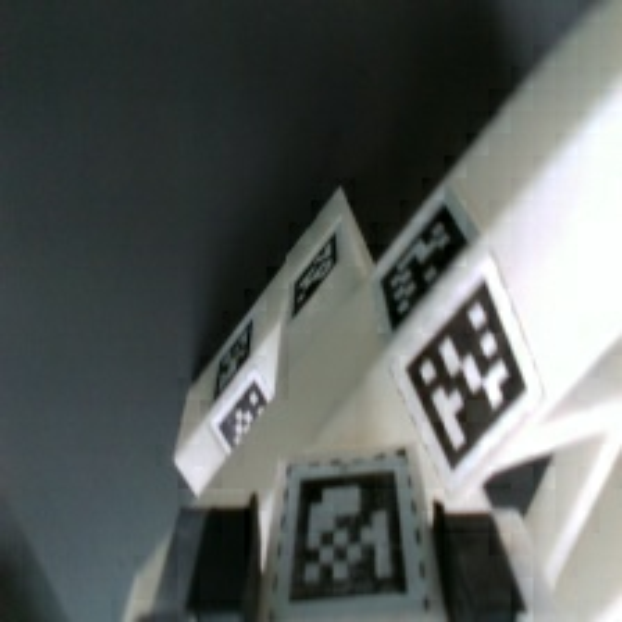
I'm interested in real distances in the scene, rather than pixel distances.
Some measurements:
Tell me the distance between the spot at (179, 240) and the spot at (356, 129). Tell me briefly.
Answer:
About 82 mm, straight-line.
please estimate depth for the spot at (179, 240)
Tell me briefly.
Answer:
Somewhere near 194 mm.
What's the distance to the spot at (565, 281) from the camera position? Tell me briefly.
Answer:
101 mm.
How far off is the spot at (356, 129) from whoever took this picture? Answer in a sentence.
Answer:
I'd say 185 mm.
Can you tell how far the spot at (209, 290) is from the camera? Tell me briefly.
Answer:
About 199 mm from the camera.
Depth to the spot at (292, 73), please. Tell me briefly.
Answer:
180 mm from the camera.
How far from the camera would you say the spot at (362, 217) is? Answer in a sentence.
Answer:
Its depth is about 193 mm.
